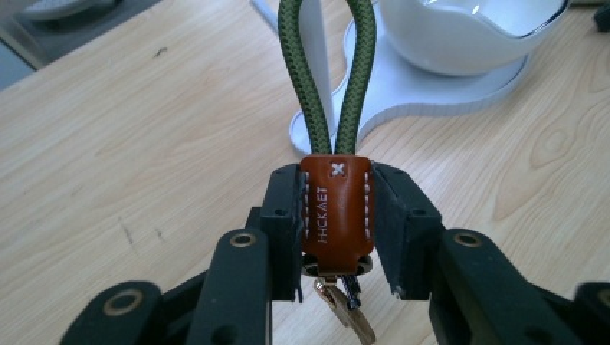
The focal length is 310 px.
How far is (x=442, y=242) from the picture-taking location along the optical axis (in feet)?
0.236

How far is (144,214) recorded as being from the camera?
253mm

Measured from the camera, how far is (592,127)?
0.244 m

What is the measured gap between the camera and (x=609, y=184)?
219 millimetres

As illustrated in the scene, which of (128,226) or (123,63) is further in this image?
(123,63)

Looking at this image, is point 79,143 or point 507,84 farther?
point 79,143

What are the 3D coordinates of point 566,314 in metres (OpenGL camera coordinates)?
(0.052, -0.028, -0.062)

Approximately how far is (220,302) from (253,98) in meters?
0.269

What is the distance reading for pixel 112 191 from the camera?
0.882 feet

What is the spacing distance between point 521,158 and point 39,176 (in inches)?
16.42

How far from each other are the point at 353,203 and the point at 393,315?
0.133 metres

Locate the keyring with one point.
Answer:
[334, 212]

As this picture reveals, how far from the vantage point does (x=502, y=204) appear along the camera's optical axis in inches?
8.70

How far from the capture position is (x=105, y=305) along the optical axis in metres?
0.056

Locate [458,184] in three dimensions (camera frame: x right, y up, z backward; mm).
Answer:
(114, -9, -233)

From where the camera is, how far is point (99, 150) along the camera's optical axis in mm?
296

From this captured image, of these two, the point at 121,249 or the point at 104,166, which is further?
the point at 104,166

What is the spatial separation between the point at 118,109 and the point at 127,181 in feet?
0.312
